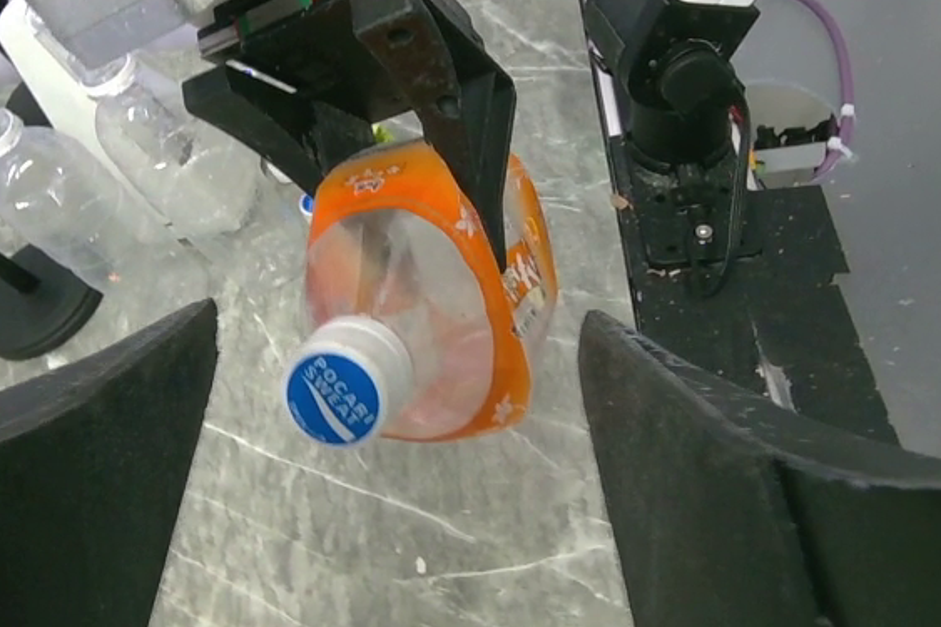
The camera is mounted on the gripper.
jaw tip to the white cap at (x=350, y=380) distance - 0.02 m
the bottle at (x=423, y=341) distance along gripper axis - 0.02 m
